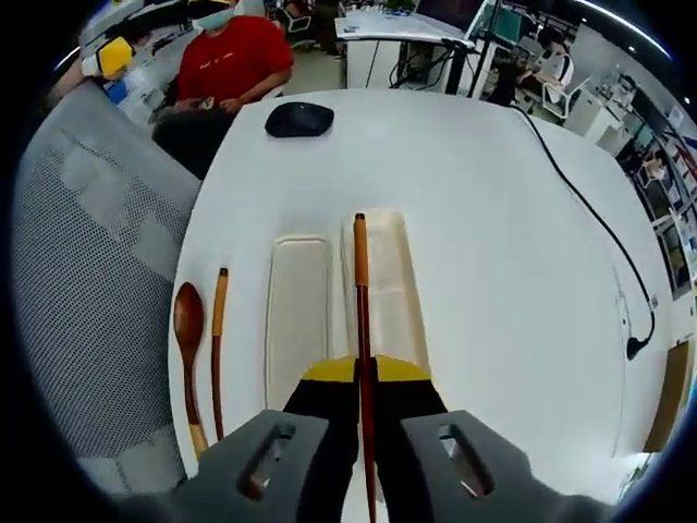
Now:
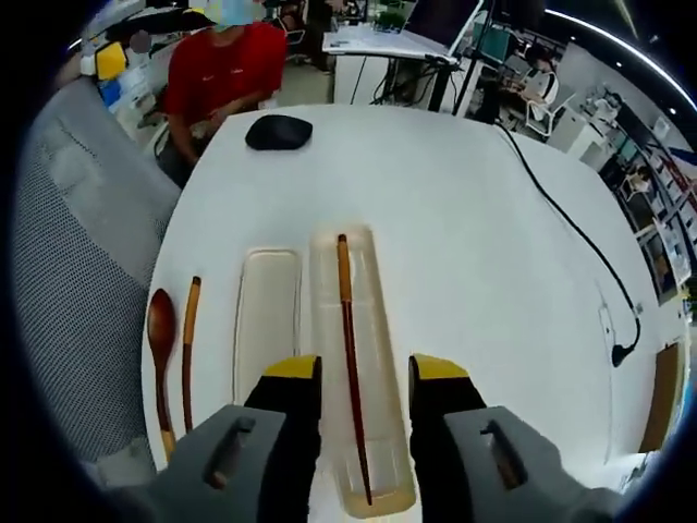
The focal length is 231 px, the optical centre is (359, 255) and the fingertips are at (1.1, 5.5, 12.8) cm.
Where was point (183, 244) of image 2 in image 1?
[207, 236]
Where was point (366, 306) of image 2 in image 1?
[398, 295]
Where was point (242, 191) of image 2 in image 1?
[265, 179]
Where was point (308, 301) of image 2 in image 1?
[340, 289]
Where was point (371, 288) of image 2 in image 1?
[403, 275]
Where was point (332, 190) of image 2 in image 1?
[358, 176]
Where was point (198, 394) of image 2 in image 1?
[227, 386]
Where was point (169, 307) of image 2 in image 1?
[196, 300]
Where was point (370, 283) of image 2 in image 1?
[402, 271]
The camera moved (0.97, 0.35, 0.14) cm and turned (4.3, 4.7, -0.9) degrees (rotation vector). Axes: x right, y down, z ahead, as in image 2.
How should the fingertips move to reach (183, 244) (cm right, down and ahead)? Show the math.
Match in image 1: (207, 236)
Lens distortion: too large to triangulate
Depth by eye ≈ 19.8 cm
Right of the camera ≈ -19.2 cm
Down from the camera ≈ -1.2 cm
Offset = (right, down, depth) - fingertips = (-19.2, -1.2, 19.8) - (1.1, 5.5, 12.8) = (-20.3, -6.7, 7.0) cm
Would closing now pinch that exact spot? no
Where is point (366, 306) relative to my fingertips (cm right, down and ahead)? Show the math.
Match in image 1: (398, 295)
Lens distortion: too large to triangulate
Depth by eye ≈ 18.1 cm
Right of the camera = (x - centre x) × depth / focal length = (366 - 359) × 18.1 / 231 = 0.5 cm
Down from the camera = (y - centre y) × depth / focal length = (306 - 255) × 18.1 / 231 = 4.0 cm
Offset = (right, down, depth) - fingertips = (0.5, 4.0, 18.1) - (1.1, 5.5, 12.8) = (-0.6, -1.5, 5.3) cm
Would closing now pinch that exact spot? no
